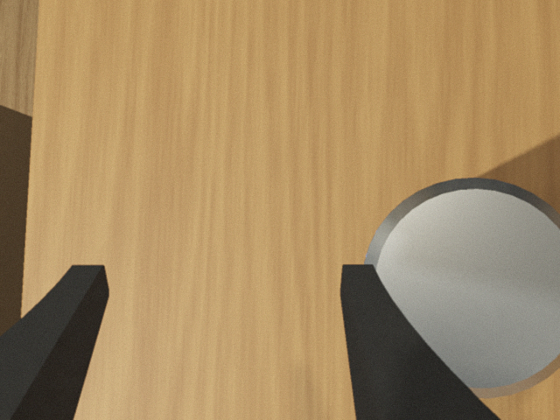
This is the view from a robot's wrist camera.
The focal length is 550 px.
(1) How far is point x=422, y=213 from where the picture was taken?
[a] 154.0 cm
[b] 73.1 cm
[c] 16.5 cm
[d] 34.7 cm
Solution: [c] 16.5 cm
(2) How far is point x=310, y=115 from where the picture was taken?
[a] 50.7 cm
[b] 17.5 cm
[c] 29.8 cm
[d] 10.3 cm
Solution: [c] 29.8 cm
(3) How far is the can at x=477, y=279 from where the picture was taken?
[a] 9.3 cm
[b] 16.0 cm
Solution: [b] 16.0 cm
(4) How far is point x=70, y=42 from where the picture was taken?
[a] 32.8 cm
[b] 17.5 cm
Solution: [a] 32.8 cm
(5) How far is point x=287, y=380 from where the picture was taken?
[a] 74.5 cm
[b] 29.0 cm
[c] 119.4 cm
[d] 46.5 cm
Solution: [b] 29.0 cm
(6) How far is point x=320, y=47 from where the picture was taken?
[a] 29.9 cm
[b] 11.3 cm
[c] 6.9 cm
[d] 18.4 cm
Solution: [a] 29.9 cm
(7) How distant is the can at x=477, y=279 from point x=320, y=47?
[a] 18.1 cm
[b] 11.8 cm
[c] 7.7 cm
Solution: [a] 18.1 cm
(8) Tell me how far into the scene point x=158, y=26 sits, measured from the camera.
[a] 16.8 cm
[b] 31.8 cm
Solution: [b] 31.8 cm
